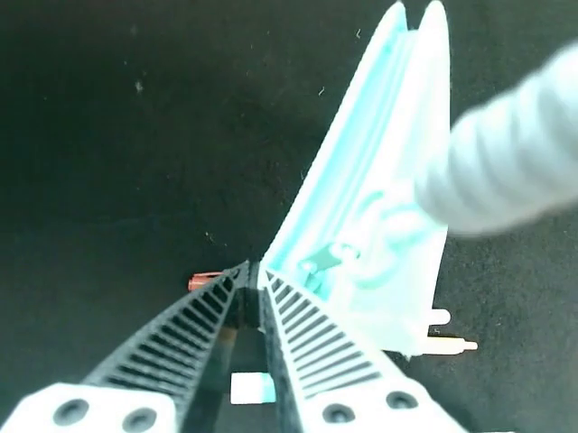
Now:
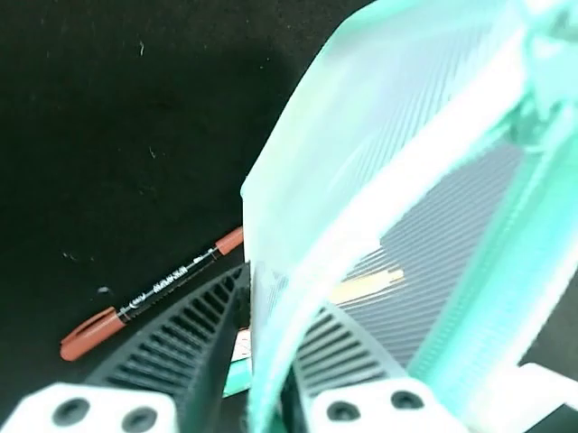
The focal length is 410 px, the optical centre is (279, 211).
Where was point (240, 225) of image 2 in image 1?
hidden
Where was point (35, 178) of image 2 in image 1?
[219, 138]
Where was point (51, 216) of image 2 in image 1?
[219, 175]
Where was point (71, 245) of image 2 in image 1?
[225, 206]
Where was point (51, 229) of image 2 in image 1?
[214, 186]
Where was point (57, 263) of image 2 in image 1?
[207, 217]
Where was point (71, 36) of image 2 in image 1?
[295, 33]
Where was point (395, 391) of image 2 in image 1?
on the gripper
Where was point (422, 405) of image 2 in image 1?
on the gripper
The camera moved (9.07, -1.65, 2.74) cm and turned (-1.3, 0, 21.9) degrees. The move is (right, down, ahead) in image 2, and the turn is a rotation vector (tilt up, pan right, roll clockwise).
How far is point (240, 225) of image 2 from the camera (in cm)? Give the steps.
In image 1: hidden, so can't triangulate
Depth ~ 26.5 cm
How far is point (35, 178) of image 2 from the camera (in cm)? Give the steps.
In image 1: (219, 138)
Lens distortion: small
Without the rotation = (219, 138) rotated by (1.3, 0, -21.9) degrees = (194, 156)
Parallax in x = 194 - 35 = 159 px
Pixels from centre = 194 - 279 = -85 px
Depth = (focal length * move right - pixels from centre * move ahead) / parallax = (410 * 9.07 - (-85) * 2.74) / 159 = (3718.7 - (-232.9)) / 159 = 3951.6 / 159 = 24.9 cm
